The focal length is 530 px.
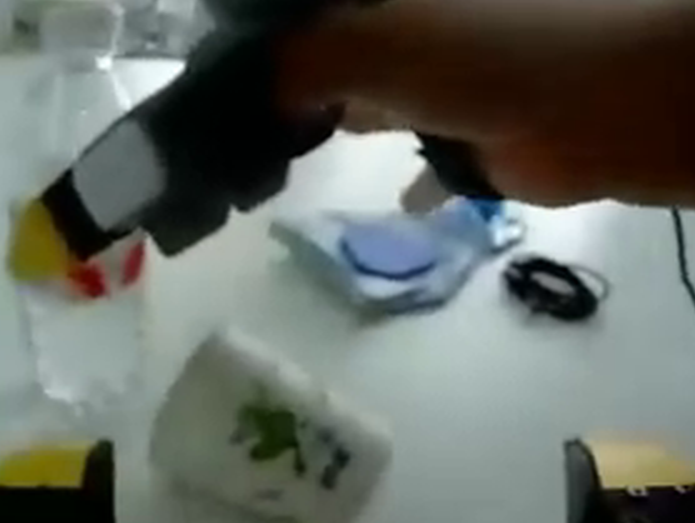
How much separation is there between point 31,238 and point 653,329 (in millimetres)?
540

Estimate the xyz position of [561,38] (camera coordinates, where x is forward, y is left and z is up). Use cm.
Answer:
(9.8, -4.5, 4.6)

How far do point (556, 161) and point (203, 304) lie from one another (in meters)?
0.27

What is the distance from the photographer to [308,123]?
0.14m

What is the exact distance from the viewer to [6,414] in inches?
7.95

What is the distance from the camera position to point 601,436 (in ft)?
1.01

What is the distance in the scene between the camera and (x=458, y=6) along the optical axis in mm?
106

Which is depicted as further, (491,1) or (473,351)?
(473,351)

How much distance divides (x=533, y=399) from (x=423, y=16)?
0.943ft

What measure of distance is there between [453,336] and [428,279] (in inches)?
2.86

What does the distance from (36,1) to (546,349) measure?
10.974 feet

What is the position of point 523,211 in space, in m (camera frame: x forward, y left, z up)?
(0.744, -0.258, 0.071)

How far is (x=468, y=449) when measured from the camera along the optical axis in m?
0.28

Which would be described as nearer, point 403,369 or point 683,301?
point 403,369

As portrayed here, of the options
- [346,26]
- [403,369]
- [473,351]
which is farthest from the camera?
[473,351]

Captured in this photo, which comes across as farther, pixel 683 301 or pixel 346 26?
pixel 683 301

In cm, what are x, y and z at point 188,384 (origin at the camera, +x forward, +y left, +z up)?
(17.9, 5.6, -4.4)

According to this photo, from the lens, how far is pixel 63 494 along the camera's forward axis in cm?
8.2

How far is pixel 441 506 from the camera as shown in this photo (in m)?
0.23

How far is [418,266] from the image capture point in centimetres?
44.7

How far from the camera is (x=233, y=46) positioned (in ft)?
0.39

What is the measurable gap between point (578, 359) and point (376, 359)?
179mm

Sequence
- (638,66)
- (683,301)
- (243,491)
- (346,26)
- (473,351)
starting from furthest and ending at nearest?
(683,301) → (473,351) → (243,491) → (346,26) → (638,66)
